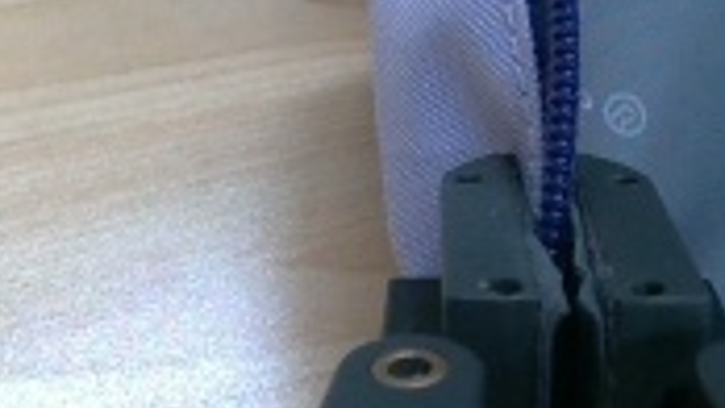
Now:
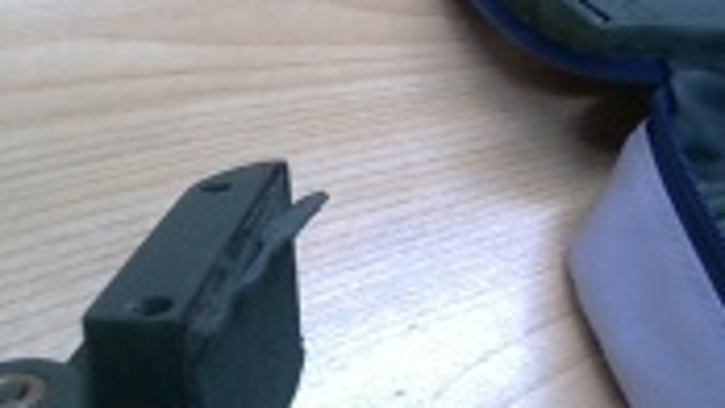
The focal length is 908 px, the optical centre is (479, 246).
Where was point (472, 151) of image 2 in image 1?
out of view
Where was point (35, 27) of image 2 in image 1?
out of view
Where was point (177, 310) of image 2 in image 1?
on the gripper
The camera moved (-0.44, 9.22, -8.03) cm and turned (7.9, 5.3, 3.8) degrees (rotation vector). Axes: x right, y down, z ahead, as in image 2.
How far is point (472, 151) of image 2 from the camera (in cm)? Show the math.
Match in image 1: out of view, so can't triangulate
Estimated depth ≈ 22.8 cm
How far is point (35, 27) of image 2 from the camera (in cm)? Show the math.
Match in image 1: out of view, so can't triangulate
Estimated depth ≈ 20.1 cm
